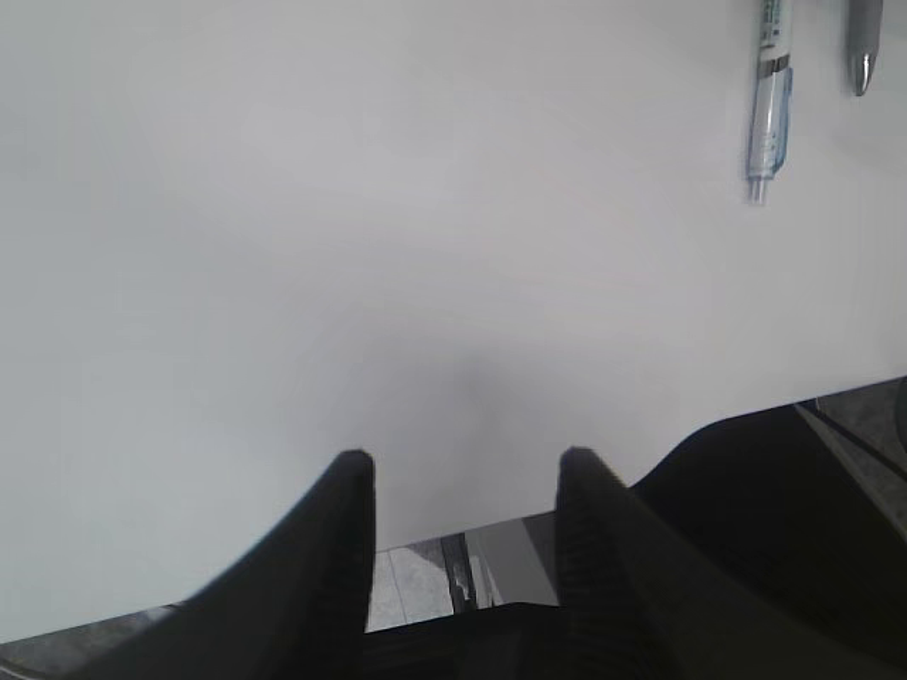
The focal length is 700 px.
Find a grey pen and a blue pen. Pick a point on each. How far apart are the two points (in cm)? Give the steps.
Grey pen: at (860, 43), depth ≈ 27.4 cm
Blue pen: at (768, 106), depth ≈ 27.2 cm
Difference in the image plane ≈ 4.5 cm
Depth difference = 27.4 − 27.2 = 0.2 cm
Distance = √(difference in the image plane² + depth difference²) = √(4.5² + 0.2²) = 4.5 cm
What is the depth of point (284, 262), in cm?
27.7
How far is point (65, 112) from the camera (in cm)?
25.9
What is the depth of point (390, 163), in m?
0.273
